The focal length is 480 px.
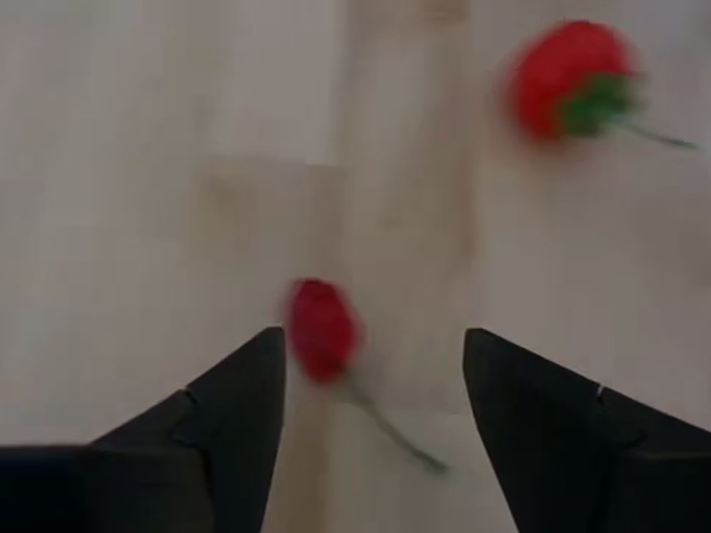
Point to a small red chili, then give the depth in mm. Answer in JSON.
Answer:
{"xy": [322, 329], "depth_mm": 135}

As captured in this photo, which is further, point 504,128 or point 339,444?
point 504,128

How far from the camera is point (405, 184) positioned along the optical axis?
16.8 centimetres

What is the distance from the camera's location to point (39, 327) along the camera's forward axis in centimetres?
13.0

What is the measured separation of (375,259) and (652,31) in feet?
0.578

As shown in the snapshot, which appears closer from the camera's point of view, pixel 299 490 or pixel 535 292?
pixel 299 490

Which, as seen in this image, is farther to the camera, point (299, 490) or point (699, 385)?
point (699, 385)

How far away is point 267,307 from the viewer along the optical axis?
144 millimetres

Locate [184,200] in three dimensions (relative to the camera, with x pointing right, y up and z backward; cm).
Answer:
(-5.5, 2.1, -15.2)

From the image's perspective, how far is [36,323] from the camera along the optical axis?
0.130 meters

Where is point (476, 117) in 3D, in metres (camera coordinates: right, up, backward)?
(0.046, 0.056, -0.184)

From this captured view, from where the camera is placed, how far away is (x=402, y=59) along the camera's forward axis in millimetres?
189

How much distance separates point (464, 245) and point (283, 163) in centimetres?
6.7

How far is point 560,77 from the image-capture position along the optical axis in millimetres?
163

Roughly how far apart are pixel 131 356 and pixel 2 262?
48mm

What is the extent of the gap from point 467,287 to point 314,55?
104 millimetres

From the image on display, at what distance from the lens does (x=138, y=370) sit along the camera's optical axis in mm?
131

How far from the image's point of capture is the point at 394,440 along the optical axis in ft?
0.448
